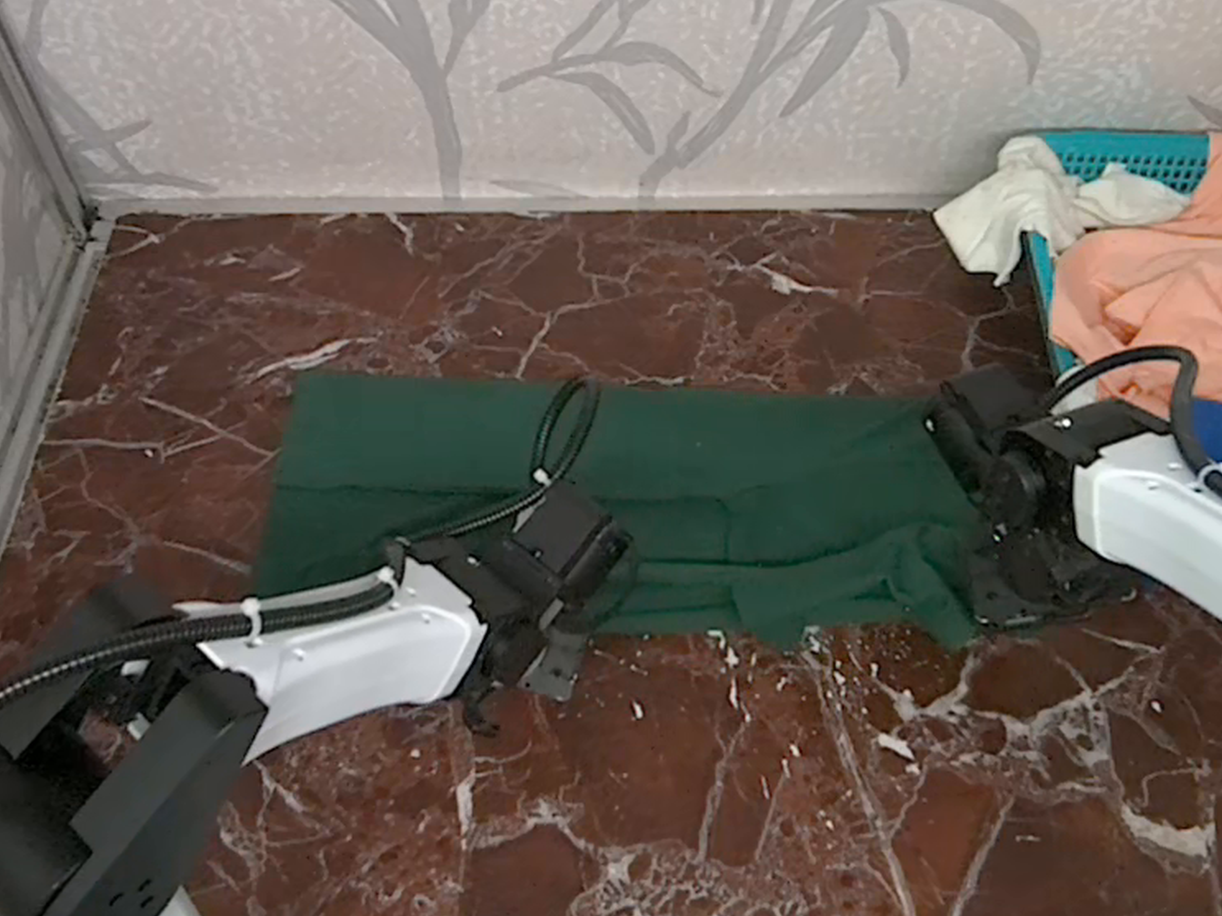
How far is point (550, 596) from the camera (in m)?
0.724
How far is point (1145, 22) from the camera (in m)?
1.127
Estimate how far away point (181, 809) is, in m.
0.465
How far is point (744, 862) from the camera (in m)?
0.835
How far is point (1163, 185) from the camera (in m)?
1.168
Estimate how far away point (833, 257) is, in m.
1.215
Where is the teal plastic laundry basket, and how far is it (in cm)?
(1183, 157), 116.7 cm
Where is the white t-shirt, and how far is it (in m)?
(1027, 204), 1.094 m
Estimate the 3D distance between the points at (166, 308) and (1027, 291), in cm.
80.5
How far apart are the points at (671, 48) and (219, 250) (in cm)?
49.4
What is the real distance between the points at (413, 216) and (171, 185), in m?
0.264
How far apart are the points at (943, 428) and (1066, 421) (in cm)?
11.3
